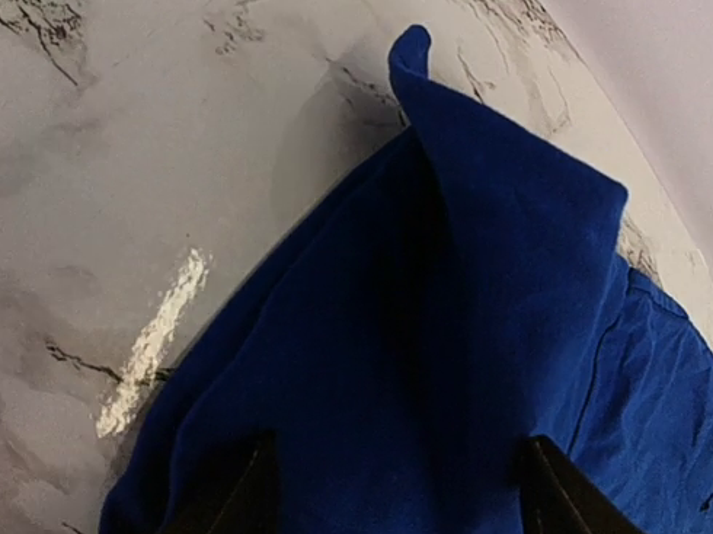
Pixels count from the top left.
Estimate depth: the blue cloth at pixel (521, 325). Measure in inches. 4.1
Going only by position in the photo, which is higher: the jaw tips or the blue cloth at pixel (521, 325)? the blue cloth at pixel (521, 325)
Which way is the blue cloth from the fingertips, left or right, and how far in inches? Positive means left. -1.1
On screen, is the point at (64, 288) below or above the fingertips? above
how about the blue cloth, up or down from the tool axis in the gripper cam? up
